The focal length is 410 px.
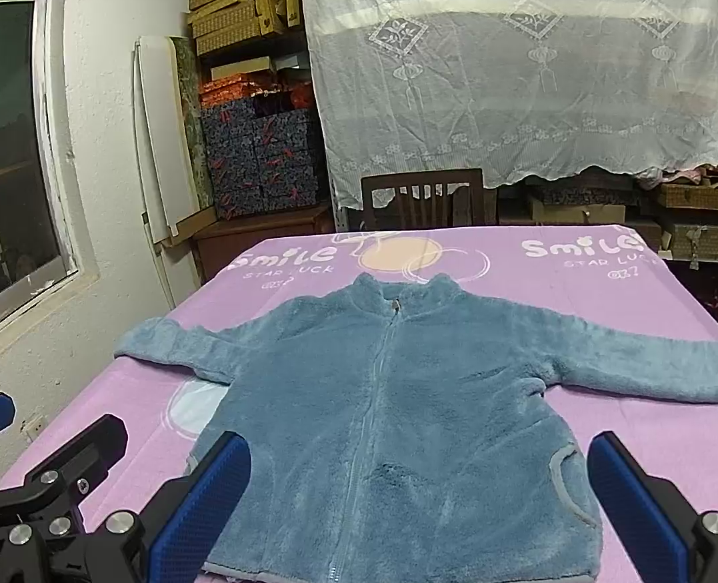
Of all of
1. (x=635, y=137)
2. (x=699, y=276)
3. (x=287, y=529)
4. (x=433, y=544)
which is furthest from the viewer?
(x=699, y=276)

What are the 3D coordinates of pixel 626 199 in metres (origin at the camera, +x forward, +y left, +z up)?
(1.201, -0.931, 0.349)

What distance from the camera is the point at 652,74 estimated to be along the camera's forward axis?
95.3 centimetres

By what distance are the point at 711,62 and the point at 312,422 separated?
1.60 m

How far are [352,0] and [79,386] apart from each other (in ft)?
5.10

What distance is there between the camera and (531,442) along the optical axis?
0.28m

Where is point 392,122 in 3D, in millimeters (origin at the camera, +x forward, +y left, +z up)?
(1261, -95, 554)

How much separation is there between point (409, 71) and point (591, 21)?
64.2cm

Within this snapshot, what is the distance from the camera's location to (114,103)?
120.2 cm

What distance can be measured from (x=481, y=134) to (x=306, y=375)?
1078 millimetres

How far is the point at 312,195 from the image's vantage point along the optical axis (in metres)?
1.62

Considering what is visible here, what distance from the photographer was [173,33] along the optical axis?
4.518 ft

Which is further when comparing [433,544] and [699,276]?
[699,276]

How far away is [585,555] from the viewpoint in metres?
0.18

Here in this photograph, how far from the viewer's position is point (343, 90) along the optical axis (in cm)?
125.2

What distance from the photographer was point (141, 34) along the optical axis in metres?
1.23

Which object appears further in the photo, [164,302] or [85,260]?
[164,302]

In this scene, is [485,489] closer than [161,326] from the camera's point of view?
Yes

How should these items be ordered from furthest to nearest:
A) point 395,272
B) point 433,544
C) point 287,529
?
point 395,272 → point 287,529 → point 433,544

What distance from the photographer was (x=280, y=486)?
294 millimetres

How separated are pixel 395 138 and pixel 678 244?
105.8cm

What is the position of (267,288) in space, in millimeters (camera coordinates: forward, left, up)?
(729, 166, 7)

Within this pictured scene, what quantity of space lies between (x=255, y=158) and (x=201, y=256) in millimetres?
477
